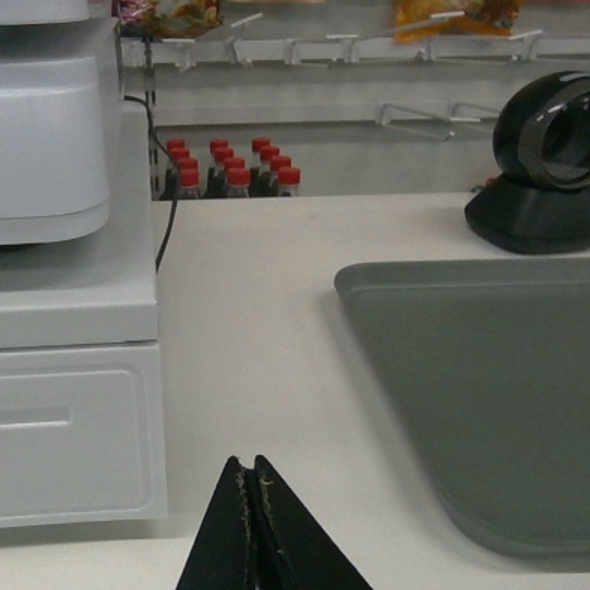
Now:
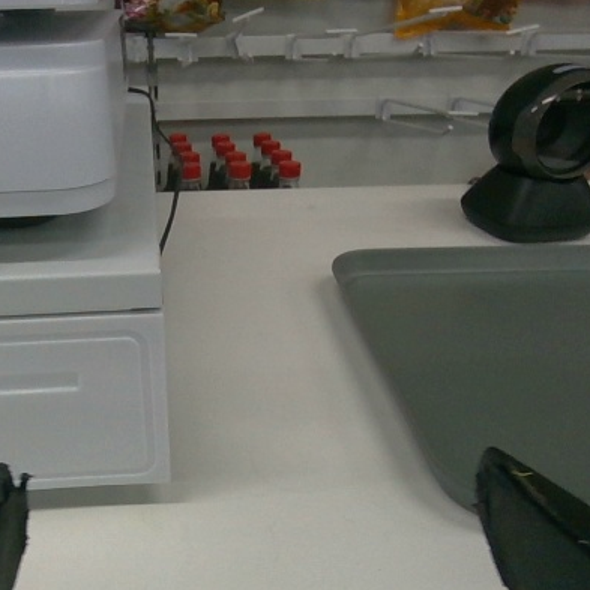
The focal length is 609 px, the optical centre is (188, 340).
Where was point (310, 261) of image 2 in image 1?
[311, 274]
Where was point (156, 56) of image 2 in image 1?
[154, 61]
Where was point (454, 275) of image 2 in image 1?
[459, 289]
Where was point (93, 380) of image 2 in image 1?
[85, 414]
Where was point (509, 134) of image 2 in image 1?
[515, 143]
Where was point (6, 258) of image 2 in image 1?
out of view
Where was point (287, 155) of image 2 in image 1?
[286, 161]
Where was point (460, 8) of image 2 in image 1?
[462, 13]
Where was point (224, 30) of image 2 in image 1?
[222, 35]
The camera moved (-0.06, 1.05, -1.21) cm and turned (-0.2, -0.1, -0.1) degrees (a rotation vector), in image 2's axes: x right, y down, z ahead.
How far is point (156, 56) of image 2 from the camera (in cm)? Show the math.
Match in image 1: (154, 61)
Lens distortion: small
Without the rotation = (154, 61) rotated by (0.2, 0.1, 0.1) degrees = (156, 58)
Disparity in y = 58 − 56 = 2 px, too small to triangulate
Depth by eye ≈ 103.6 cm
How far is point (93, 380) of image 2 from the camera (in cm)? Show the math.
Match in image 1: (85, 414)
Lens distortion: small
Without the rotation = (85, 414) rotated by (0.2, 0.1, 0.1) degrees = (86, 412)
Disparity in y = 412 − 380 = 32 px
Pixels from centre = 412 − 340 = 72 px
Depth = (focal length × move down − pixels from centre × move ahead) ÷ disparity = (609 × 1.05 − 72 × (-1.21)) ÷ 32 = (639.45 − (-87.12)) ÷ 32 = 726.57 ÷ 32 = 22.7 cm
